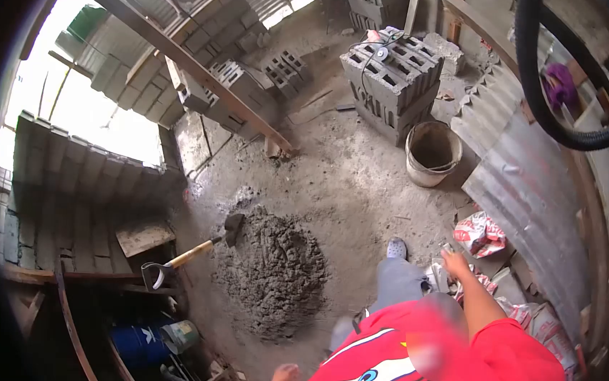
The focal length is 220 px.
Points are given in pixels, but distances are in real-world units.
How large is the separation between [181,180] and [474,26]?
8.075ft

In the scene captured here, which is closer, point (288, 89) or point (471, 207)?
point (471, 207)

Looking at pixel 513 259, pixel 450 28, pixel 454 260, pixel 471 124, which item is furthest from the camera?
pixel 450 28

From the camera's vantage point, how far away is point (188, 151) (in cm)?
211.6

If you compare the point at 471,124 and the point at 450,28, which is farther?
the point at 450,28

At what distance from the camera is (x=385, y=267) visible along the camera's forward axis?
2.464 feet

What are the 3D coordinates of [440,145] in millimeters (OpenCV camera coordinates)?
(794, -266, 1104)

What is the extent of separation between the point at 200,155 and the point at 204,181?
0.305 m

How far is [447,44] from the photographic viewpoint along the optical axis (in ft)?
3.805

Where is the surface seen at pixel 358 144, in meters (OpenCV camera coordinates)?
(0.372, -0.317, 1.472)

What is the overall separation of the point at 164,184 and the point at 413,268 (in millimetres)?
2326

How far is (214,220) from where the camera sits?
6.010 feet

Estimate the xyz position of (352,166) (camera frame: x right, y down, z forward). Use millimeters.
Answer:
(327, -163, 1477)

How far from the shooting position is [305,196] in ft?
5.133

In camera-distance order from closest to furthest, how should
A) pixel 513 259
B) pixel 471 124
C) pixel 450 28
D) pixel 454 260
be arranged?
pixel 454 260, pixel 471 124, pixel 513 259, pixel 450 28

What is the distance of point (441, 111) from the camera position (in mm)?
1267

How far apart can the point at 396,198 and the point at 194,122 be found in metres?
2.181

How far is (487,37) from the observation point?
1.119ft

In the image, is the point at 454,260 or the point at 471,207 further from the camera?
the point at 471,207

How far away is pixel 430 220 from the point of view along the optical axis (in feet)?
3.972

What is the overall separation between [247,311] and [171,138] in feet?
6.993

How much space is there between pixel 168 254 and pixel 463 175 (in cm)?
250.9

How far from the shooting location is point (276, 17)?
282.4 centimetres
